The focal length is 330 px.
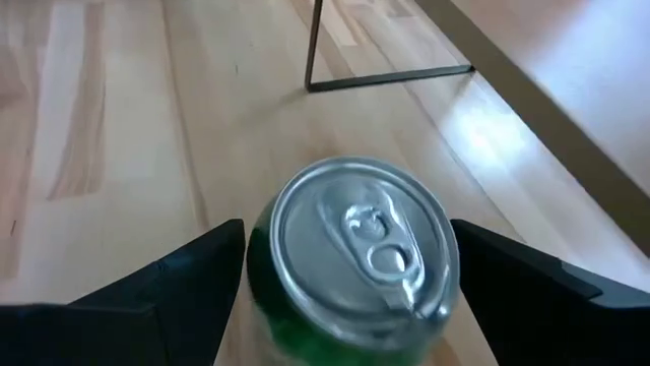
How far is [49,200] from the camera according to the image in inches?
8.09

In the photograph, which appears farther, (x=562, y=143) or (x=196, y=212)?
(x=196, y=212)

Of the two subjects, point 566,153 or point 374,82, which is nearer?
point 566,153

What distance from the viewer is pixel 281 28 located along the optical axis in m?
0.35

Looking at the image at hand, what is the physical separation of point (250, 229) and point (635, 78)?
198 mm

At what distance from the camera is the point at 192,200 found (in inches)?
8.71

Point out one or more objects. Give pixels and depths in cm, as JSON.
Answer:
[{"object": "green can", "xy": [349, 253], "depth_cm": 8.4}, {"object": "shelf", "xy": [569, 132], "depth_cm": 9.8}]

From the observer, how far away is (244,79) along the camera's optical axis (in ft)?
0.98

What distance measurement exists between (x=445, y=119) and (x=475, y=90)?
0.07 m

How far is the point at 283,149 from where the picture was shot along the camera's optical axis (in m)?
0.26

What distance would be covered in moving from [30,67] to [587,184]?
37.3 cm

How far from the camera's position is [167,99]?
27.1cm

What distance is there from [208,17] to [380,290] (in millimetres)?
357

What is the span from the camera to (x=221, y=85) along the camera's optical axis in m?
0.29

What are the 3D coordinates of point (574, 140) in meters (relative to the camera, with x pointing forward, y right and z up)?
(0.097, 0.075, 0.012)

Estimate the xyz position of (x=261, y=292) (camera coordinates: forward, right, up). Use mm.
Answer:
(89, -17, -30)

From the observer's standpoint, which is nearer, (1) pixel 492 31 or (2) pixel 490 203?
(1) pixel 492 31

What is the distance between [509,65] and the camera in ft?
0.36
